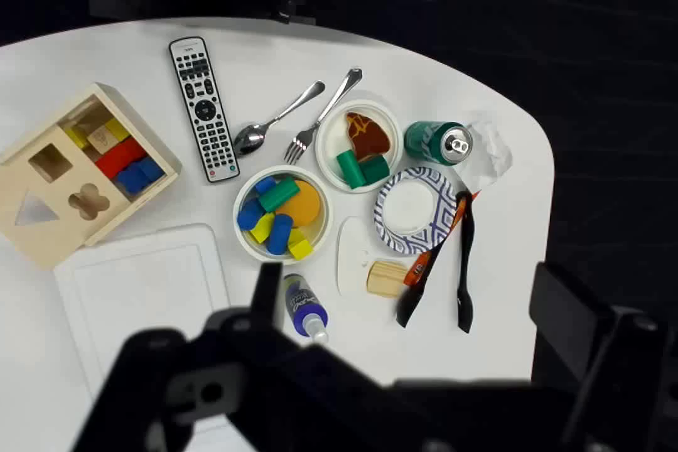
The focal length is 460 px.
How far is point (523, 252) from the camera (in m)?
0.90
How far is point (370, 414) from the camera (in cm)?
7.8
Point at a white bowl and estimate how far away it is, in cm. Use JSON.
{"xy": [317, 230], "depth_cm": 73.5}
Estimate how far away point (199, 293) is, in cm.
64.1
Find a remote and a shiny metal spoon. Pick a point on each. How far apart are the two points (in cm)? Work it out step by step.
Remote: at (189, 51), depth ≈ 65.0 cm
Shiny metal spoon: at (250, 137), depth ≈ 69.5 cm
Offset in the image plane ≈ 13.8 cm
Depth offset = 69.5 − 65.0 = 4.5 cm
Distance = √(offset in the image plane² + depth offset²) = √(13.8² + 4.5²) = 14.5 cm
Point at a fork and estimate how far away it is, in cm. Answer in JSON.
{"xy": [301, 142], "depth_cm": 73.4}
